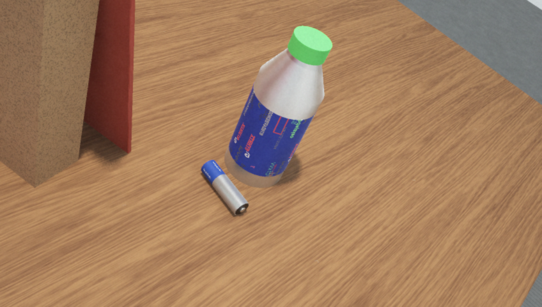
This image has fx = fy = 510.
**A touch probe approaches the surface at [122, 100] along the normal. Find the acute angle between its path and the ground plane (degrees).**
Roughly 12°.

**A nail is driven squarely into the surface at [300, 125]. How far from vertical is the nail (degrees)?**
Roughly 90°.

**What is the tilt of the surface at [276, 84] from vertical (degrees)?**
Roughly 28°.

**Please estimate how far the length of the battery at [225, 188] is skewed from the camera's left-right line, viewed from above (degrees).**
Roughly 50°.

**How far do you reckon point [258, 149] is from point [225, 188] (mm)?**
Roughly 41 millimeters.

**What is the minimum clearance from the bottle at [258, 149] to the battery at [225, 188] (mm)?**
Roughly 12 millimeters.

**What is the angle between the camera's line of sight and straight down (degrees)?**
Roughly 49°.

